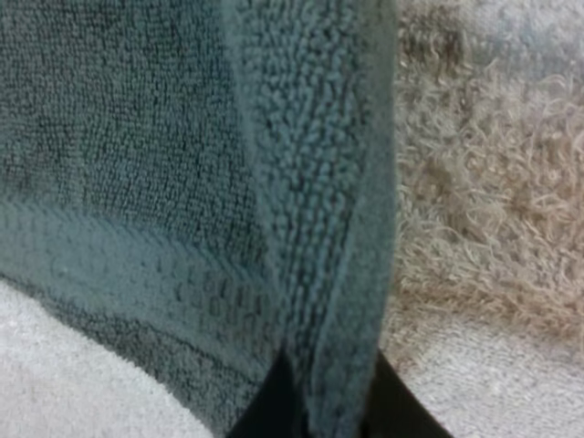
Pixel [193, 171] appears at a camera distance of 14.2 cm.
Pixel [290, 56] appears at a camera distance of 9.9 cm.
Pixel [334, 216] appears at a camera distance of 9.7 cm.
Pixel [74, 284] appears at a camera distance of 16.5 cm.
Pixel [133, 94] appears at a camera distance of 14.0 cm.
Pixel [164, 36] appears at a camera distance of 13.2 cm.
